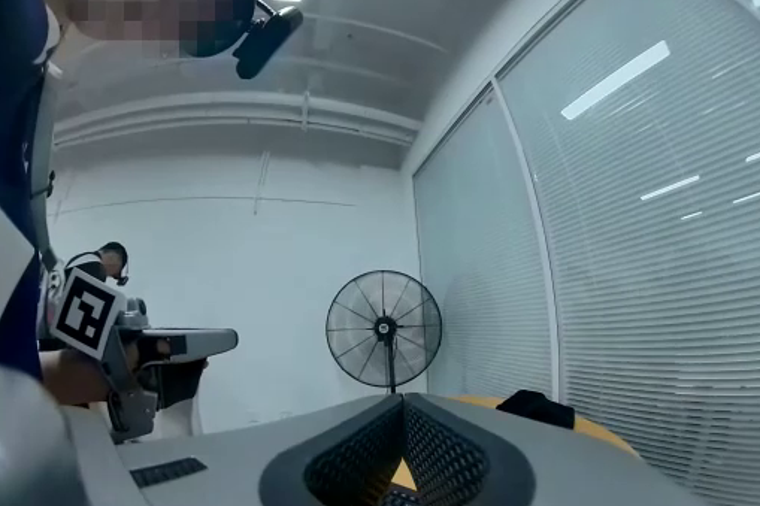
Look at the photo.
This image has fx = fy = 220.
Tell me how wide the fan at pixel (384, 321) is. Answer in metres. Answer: Close to 0.736m.
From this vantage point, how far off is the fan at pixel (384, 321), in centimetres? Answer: Its depth is about 144.2cm.
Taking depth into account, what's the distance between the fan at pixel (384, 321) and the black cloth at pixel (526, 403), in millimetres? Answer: It comes to 1021mm.
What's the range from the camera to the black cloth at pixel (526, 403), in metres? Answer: Around 0.560m.
